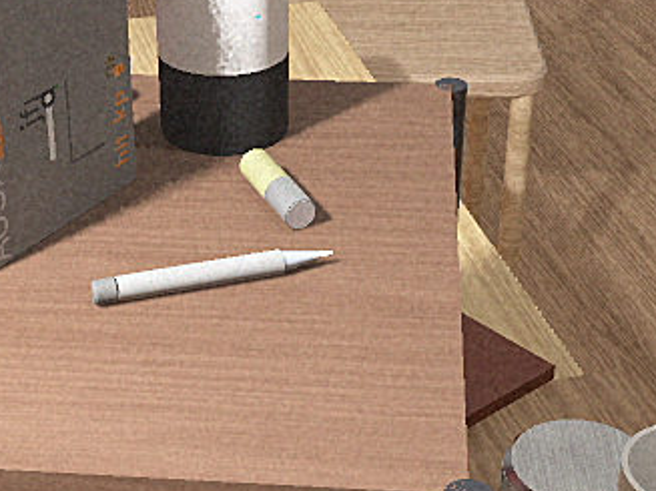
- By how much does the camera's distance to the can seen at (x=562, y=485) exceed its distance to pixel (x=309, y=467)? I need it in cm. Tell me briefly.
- by 31.7 centimetres
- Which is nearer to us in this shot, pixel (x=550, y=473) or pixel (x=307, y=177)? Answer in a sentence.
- Pretty sure it's pixel (x=307, y=177).
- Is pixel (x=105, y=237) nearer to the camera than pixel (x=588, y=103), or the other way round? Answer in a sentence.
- That's pixel (x=105, y=237).
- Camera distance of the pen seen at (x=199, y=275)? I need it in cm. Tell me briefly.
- Approximately 57.6 centimetres.
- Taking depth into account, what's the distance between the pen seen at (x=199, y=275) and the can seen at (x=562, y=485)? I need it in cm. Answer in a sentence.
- That's roughly 31.2 centimetres.
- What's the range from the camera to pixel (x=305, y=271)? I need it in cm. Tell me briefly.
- 59.5 centimetres, roughly.
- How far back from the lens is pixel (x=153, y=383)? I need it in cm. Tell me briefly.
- 52.8 centimetres or so.
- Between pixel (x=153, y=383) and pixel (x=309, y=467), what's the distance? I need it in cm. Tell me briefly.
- Close to 7.1 centimetres.
